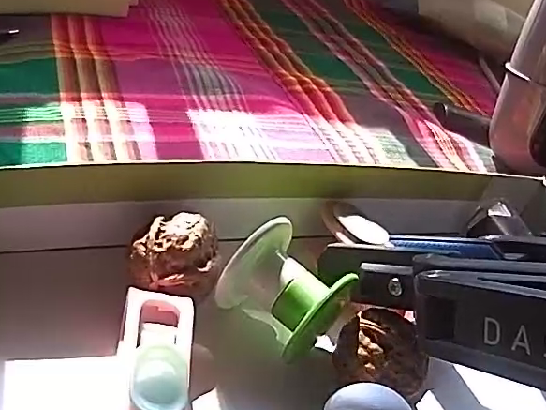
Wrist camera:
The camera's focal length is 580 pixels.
Is the walnut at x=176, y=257 wider than a width of 0.46 inches? Answer: yes
What is the depth of the walnut relative to the plaid cloth at x=207, y=67, as seen from the camera: closer or farther? Answer: closer
The plaid cloth at x=207, y=67 doesn't move. Which direction in the frame, up or down, does the walnut have to travel to reach it? Answer: up
